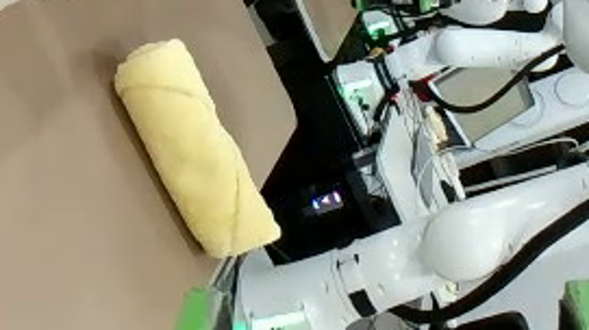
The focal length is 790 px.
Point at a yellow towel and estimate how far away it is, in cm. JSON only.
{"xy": [159, 85], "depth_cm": 69.4}
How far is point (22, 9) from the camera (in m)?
0.607
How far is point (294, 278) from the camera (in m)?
1.089
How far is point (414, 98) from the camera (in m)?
2.612
